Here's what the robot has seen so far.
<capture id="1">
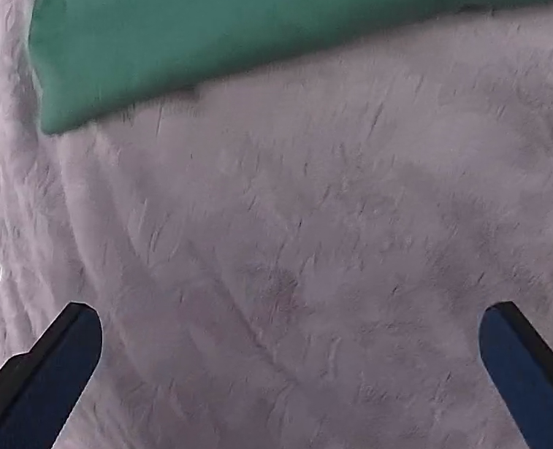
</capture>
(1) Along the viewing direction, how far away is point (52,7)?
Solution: Its depth is about 0.267 m.
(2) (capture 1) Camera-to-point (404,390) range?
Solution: Point (404,390) sits about 0.189 m away.
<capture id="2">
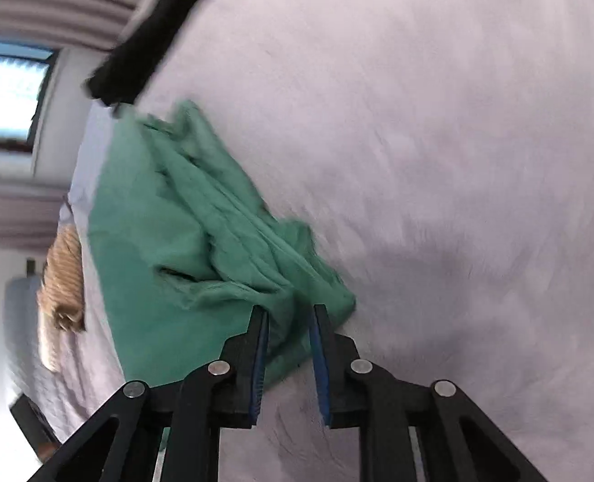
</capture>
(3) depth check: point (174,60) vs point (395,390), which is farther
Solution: Point (174,60), by depth.
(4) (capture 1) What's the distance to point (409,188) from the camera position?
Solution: 0.180 m or so.
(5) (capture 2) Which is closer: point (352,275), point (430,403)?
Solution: That's point (430,403).
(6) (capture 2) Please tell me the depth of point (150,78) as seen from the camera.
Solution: Roughly 0.359 m.
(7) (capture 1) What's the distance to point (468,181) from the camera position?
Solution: Estimated at 0.168 m.
